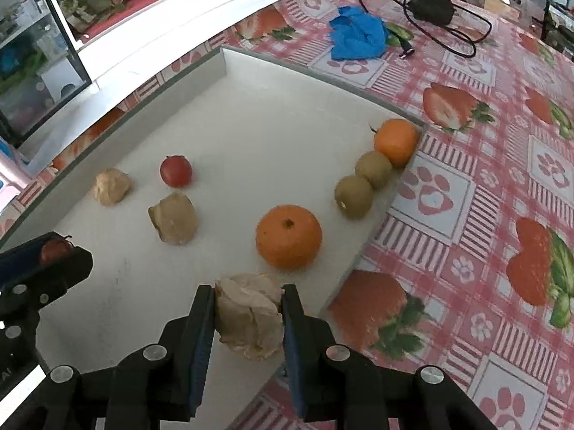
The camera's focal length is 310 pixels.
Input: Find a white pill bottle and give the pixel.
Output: Not in view.
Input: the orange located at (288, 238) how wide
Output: 1.5 in.
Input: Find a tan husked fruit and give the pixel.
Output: (249, 318)
